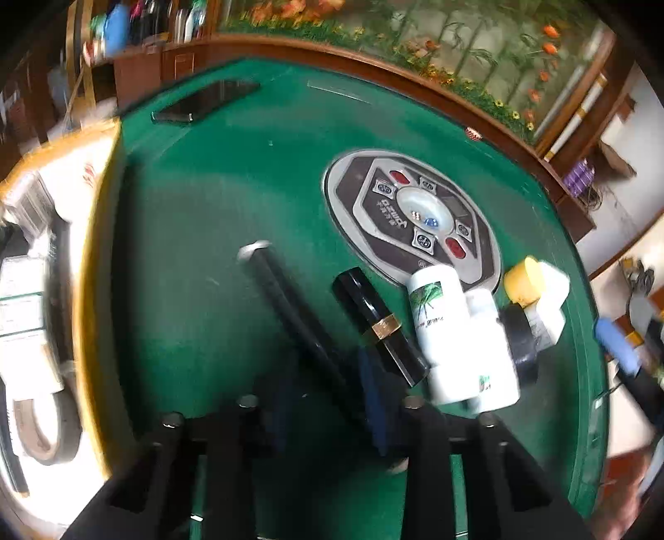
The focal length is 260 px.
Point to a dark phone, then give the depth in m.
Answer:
(206,102), 0.230 m

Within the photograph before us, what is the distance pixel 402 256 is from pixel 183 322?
0.502 feet

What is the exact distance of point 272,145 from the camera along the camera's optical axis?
0.215 m

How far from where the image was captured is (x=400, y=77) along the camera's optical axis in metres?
0.792

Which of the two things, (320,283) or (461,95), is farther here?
(461,95)

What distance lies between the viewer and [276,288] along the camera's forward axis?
0.137 meters

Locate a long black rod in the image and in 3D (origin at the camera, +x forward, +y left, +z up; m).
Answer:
[299, 324], at (0.130, 0.015, -0.019)

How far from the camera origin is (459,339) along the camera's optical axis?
12.7 cm

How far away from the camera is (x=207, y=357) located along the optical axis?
11.7 cm

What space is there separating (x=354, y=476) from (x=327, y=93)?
1.554 feet

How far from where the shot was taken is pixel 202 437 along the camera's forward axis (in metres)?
0.062

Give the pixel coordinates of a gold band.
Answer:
(380, 326)

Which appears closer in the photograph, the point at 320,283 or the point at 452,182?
the point at 320,283

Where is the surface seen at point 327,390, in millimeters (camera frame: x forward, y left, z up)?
(125, 0, -54)

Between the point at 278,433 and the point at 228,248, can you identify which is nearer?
the point at 278,433

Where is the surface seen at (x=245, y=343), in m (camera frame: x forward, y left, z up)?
(0.127, 0.043, -0.029)

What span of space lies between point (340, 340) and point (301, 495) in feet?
0.292

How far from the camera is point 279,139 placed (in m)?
0.223

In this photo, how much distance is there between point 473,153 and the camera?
366mm

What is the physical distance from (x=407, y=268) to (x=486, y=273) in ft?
0.299

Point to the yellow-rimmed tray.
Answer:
[89,291]
